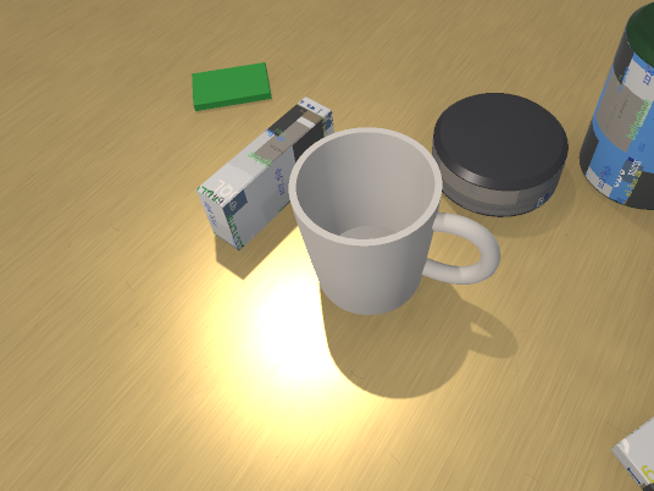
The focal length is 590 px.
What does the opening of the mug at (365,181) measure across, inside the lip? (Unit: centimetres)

~7 cm

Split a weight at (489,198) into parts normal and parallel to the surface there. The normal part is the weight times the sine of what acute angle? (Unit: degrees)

~0 deg

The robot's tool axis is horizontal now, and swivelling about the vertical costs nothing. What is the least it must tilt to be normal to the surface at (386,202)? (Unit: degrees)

~5 deg

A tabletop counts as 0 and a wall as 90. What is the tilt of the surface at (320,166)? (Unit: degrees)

~86 deg

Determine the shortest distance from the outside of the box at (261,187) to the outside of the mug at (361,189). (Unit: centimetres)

~4 cm

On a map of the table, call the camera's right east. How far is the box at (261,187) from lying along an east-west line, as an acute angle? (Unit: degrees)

~51 deg

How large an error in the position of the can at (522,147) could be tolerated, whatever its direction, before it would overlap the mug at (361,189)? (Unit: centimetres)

~4 cm

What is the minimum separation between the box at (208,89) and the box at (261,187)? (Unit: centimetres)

~6 cm

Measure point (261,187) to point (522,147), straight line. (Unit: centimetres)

~16 cm

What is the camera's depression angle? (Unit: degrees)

~56 deg

